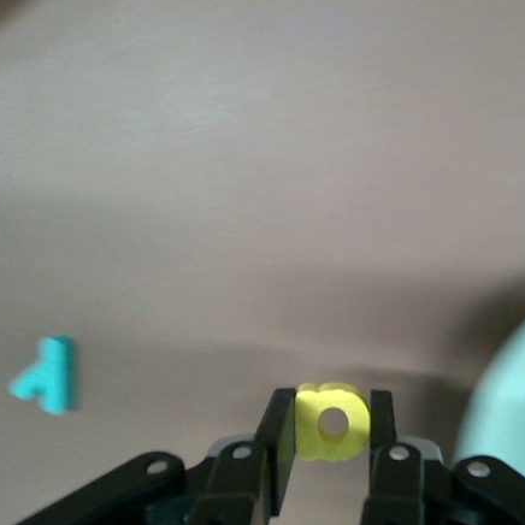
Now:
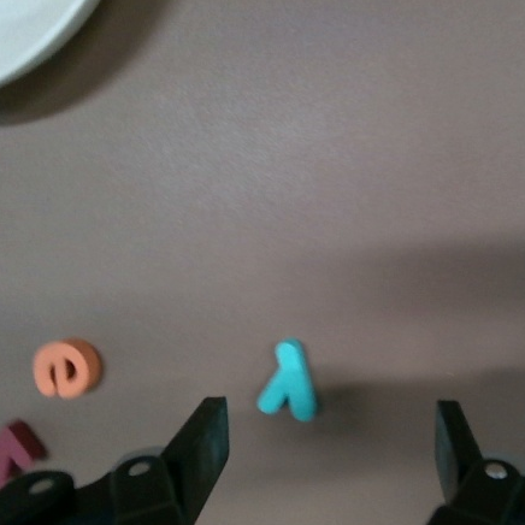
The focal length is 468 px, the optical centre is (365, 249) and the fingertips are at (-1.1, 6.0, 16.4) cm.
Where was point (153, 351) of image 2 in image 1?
out of view
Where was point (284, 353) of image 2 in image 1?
[46, 346]
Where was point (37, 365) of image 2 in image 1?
out of view
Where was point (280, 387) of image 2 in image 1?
[32, 377]
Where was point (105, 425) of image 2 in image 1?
out of view
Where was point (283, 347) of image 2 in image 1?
[46, 341]
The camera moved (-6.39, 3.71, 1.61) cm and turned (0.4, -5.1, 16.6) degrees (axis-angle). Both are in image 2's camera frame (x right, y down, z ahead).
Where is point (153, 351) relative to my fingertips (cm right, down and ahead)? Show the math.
In image 1: out of view, so can't triangulate
Depth: about 20.7 cm
Right of the camera = (x - centre x) * depth / focal length = (153 - 365) * 20.7 / 468 = -9.4 cm
Down from the camera = (y - centre y) * depth / focal length = (351 - 249) * 20.7 / 468 = 4.5 cm
From the fingertips = (right, down, depth) - fingertips = (-9.4, 4.5, 20.7) - (-1.1, 6.0, 16.4) = (-8.3, -1.5, 4.3) cm
If I closed now, would that point be between the fingertips? no
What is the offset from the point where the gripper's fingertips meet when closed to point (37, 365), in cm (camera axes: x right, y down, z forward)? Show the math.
In image 1: out of view, so can't triangulate
Depth: about 20.1 cm
Right of the camera: about -14.3 cm
Down from the camera: about 5.0 cm
From the fingertips = (right, down, depth) - fingertips = (-14.3, 5.0, 20.1) - (-1.1, 6.0, 16.4) = (-13.2, -1.0, 3.7) cm
If I closed now, would that point be between the fingertips? no
